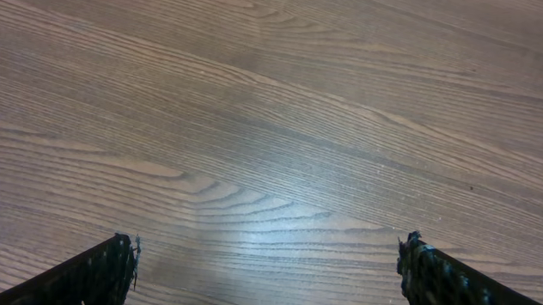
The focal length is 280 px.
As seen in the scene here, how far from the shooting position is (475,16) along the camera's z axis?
1.658 ft

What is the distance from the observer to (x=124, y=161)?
1.055 feet

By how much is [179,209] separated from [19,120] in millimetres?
211

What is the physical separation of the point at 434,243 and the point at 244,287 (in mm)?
242

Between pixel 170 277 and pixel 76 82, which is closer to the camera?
pixel 170 277

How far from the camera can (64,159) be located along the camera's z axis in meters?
0.31

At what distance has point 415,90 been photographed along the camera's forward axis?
425 mm

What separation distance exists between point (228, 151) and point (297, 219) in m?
0.12

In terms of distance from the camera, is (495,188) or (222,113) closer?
(222,113)

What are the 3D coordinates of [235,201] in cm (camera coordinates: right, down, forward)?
(-4.2, 5.7, 32.7)

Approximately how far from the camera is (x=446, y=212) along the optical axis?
36.6 cm

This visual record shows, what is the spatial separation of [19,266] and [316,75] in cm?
40.8

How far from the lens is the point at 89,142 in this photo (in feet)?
1.06

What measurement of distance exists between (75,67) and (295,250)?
354mm

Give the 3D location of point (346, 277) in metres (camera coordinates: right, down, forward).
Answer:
(0.086, 0.143, 0.319)

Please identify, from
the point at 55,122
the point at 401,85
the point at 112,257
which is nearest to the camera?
the point at 112,257

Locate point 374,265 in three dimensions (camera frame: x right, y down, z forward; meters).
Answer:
(0.122, 0.133, 0.328)

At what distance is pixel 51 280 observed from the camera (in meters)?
0.06

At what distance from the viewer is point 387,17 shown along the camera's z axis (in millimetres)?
468

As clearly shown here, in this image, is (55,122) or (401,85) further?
(401,85)

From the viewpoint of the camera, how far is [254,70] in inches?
15.40

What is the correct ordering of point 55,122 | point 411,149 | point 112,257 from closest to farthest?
point 112,257
point 55,122
point 411,149
